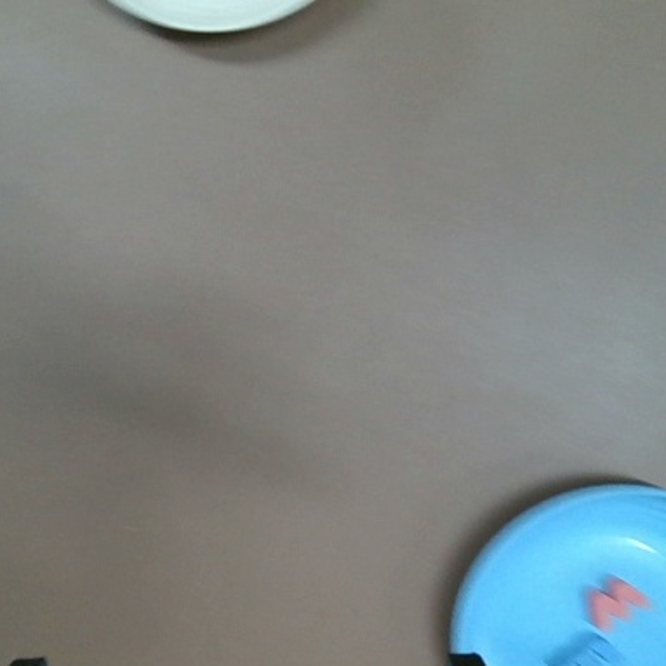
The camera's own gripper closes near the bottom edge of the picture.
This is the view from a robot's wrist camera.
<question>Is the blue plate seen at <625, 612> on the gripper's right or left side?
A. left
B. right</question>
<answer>B</answer>
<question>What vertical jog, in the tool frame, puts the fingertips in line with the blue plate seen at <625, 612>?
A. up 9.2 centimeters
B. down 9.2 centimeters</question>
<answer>B</answer>
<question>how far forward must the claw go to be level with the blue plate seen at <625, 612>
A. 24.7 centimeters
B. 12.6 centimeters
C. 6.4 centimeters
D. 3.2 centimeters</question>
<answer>A</answer>
